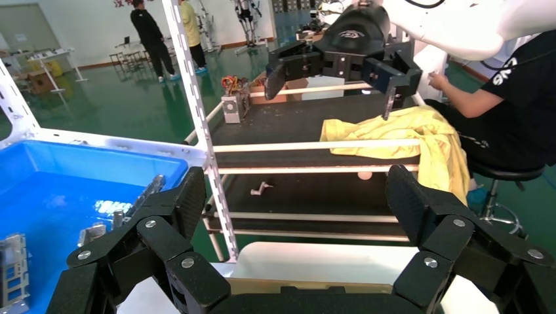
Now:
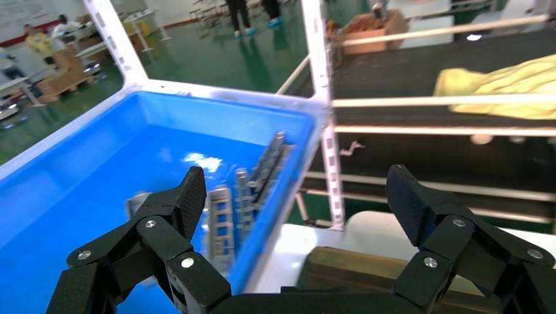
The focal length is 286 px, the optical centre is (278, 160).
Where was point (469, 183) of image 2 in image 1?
[356, 213]
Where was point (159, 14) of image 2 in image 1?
[74, 55]
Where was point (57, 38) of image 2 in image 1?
out of view
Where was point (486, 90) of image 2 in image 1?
[353, 136]
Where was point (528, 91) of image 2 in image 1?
[379, 138]
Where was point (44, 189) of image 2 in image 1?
out of view
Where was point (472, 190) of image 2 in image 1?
[357, 219]
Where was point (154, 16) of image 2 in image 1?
[68, 56]
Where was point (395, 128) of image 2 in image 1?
[288, 168]
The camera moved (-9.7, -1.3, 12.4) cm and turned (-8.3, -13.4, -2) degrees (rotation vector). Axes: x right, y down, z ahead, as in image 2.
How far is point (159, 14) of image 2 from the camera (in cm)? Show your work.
Match in image 1: (74, 55)
Lens distortion: small
With the camera's turn undone = (74, 55) rotated by (8.3, 13.4, 2) degrees = (157, 16)
Shift in x = 157 − 159 = -2 px, too small to triangulate
Estimated depth ≈ 553.6 cm
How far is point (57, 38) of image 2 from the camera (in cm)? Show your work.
Match in image 1: out of view, so can't triangulate
Estimated depth ≈ 423.0 cm
